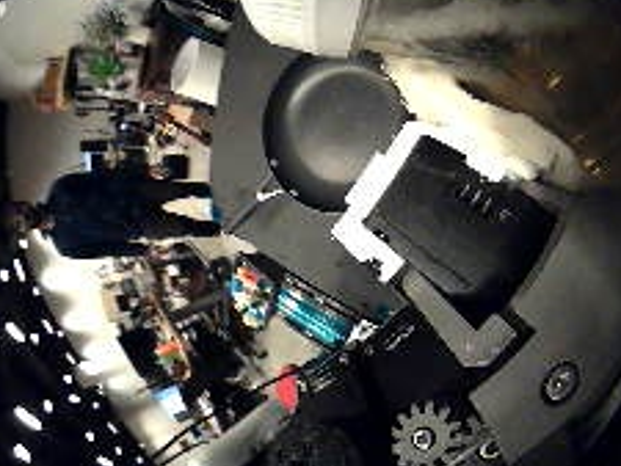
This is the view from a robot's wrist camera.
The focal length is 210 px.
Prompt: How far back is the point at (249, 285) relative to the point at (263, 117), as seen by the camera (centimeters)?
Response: 111.0 cm

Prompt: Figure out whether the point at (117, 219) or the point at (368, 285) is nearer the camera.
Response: the point at (368, 285)

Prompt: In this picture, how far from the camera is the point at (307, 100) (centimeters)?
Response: 34.0 cm

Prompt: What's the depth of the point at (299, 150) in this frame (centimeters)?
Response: 37.6 cm

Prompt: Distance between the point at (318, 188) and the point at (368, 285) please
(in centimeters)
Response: 18.8 cm

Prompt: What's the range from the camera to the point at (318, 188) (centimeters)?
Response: 36.5 cm

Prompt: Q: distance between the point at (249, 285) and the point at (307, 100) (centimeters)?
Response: 134.3 cm

